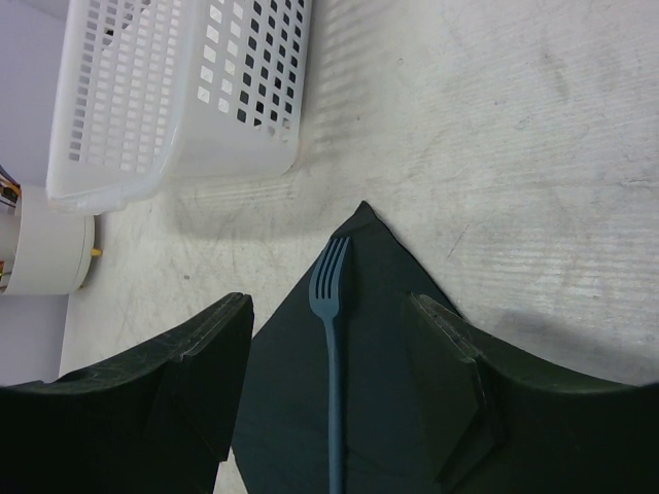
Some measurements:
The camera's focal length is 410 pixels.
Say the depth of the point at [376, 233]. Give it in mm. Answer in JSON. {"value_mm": 224}
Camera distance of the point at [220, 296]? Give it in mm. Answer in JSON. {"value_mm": 332}
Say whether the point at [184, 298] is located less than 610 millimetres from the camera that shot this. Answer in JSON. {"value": true}
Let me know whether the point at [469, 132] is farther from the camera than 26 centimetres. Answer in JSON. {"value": false}
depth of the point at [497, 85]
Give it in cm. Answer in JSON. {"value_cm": 18.8}
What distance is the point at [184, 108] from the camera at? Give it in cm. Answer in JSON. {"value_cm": 18.0}
